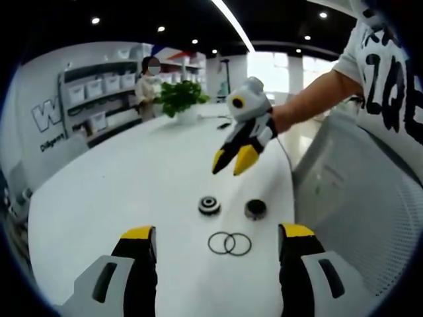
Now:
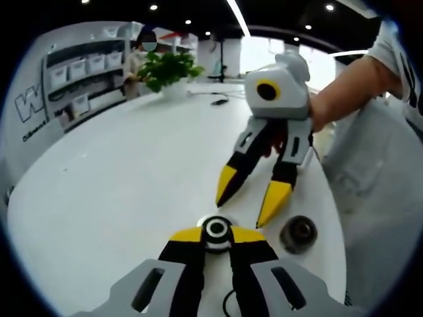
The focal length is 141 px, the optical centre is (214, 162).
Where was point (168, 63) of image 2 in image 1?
[180, 93]
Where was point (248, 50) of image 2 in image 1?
[254, 66]
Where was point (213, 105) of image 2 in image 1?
[219, 129]
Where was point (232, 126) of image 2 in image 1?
hidden
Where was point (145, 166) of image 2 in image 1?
[169, 174]
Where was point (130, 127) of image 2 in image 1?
[154, 147]
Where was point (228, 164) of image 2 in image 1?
moved
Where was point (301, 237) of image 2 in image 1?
[255, 208]
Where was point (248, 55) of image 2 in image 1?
[254, 71]
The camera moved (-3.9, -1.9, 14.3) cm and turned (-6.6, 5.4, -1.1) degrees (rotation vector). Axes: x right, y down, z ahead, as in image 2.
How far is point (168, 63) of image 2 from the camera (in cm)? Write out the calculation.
Same point in image 1: (180, 93)
Lens distortion: too large to triangulate
Depth ≈ 53.3 cm
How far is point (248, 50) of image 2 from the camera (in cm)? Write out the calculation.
Same point in image 1: (254, 66)
Lens distortion: too large to triangulate
Depth ≈ 349.6 cm
